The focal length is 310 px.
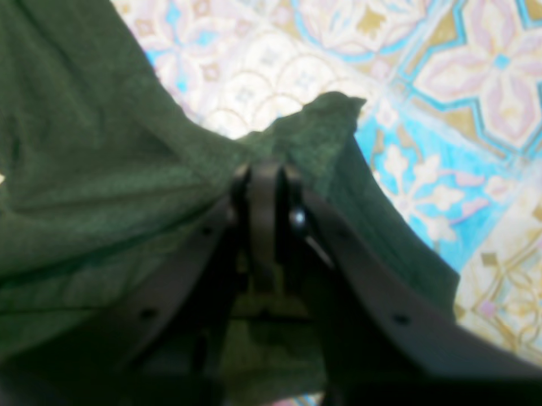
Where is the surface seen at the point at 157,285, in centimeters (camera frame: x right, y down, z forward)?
(-2.4, 1.8, 6.6)

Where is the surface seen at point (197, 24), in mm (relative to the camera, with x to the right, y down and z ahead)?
(-49, -120, 207)

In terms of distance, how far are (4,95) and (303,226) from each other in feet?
0.823

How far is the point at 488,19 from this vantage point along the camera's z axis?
170mm

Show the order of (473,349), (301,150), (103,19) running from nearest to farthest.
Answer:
(473,349)
(301,150)
(103,19)

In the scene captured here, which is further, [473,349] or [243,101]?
[243,101]

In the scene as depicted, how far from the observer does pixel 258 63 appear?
0.198 metres

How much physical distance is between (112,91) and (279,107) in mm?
109

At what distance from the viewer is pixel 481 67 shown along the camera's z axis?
0.556 ft

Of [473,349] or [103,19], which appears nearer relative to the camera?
[473,349]

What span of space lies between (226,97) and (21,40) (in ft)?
0.502

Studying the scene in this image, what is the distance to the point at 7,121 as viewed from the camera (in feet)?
0.715

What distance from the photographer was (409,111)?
0.177 m

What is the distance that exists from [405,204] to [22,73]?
0.270 meters

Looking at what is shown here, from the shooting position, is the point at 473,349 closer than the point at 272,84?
Yes

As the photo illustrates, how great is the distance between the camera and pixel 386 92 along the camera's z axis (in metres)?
0.180

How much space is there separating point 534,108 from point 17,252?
1.029 ft

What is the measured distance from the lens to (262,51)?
197 mm

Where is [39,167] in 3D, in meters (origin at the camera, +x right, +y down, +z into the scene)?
(-0.156, -0.024, 0.208)

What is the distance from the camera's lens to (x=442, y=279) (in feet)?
0.553

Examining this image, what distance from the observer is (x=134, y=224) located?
0.603 ft

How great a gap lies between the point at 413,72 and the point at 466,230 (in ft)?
0.309

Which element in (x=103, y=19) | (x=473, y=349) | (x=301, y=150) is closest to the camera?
(x=473, y=349)
